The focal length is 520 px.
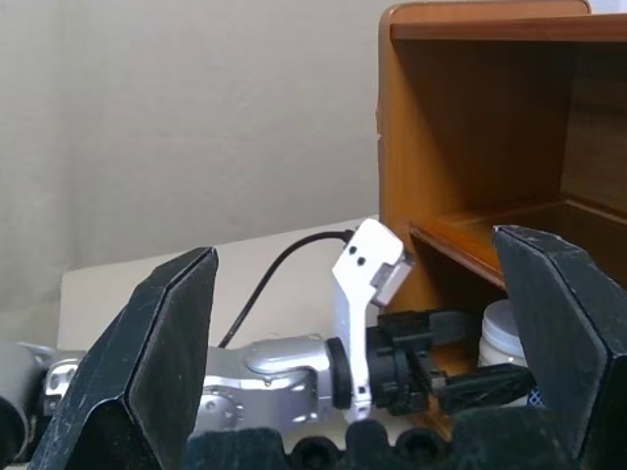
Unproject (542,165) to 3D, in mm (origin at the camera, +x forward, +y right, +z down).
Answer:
(470, 208, -64)

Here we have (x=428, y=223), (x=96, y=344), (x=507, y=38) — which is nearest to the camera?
(x=96, y=344)

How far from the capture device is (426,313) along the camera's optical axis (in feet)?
1.228

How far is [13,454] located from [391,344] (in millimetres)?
240

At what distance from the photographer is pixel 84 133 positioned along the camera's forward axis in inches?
27.81

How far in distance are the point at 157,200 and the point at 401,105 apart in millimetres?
499

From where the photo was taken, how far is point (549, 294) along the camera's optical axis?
3.35 inches

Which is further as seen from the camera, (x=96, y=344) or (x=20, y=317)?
(x=20, y=317)

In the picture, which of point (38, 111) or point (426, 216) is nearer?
point (426, 216)

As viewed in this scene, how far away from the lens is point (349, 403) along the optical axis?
34.3cm

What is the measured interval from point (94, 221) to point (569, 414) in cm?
77.3

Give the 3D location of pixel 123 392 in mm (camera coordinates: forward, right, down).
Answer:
(66, -25, 21)

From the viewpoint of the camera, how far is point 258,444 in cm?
6.3

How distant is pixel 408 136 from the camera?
0.400 meters

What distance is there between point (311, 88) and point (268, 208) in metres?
0.205

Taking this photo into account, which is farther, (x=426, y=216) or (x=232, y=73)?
(x=232, y=73)

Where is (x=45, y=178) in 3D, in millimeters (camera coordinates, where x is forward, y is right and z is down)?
(707, -383, -81)

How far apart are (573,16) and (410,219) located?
20.2 centimetres

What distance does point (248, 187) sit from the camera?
820 mm

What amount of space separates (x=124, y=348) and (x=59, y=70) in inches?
28.02

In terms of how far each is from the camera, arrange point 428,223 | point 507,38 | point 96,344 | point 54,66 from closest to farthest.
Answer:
point 96,344, point 507,38, point 428,223, point 54,66

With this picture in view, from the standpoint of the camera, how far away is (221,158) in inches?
31.05

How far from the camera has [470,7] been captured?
14.44 inches
